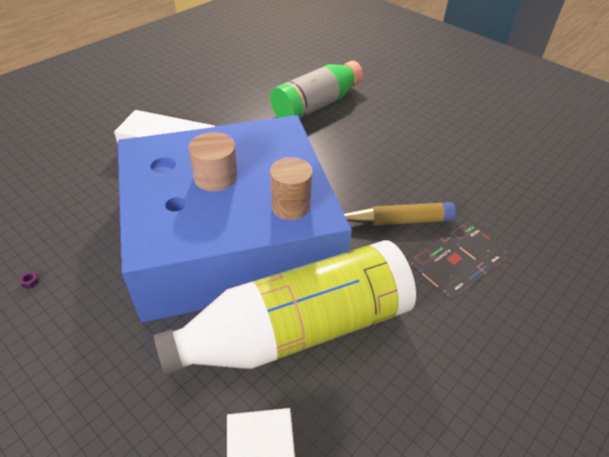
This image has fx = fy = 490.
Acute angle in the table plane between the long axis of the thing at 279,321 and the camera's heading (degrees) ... 65
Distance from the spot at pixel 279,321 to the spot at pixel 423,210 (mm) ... 205
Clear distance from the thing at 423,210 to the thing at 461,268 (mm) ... 8
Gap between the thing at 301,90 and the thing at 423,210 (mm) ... 162
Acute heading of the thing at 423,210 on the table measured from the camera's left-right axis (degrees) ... 6
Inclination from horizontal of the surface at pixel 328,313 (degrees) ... 52
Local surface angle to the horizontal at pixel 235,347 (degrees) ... 61
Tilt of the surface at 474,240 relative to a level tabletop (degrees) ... 0
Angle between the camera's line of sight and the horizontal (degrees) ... 46
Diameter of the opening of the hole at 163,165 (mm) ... 22
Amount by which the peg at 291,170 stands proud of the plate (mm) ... 38
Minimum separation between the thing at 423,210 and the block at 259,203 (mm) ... 5
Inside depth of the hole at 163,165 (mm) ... 5
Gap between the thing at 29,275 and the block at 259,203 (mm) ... 82
